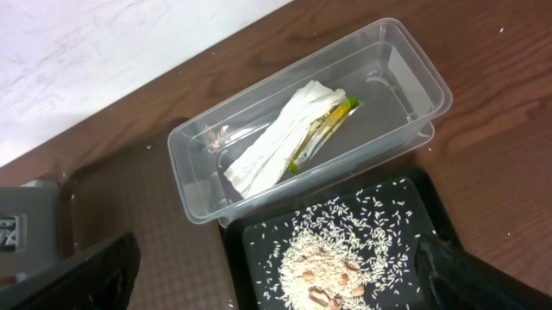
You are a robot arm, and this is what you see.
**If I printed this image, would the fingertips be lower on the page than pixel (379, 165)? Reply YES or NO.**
YES

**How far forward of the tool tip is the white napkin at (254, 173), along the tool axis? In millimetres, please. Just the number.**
287

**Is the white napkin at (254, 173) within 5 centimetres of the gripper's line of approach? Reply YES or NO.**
NO

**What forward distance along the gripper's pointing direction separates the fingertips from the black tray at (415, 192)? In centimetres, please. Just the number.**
23.3

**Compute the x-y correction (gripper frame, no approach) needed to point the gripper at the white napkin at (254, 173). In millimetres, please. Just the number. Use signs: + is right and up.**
(-30, -124)

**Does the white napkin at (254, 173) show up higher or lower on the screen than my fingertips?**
higher

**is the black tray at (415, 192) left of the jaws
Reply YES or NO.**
NO

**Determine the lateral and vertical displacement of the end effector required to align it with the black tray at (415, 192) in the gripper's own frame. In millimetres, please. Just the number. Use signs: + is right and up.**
(180, -122)

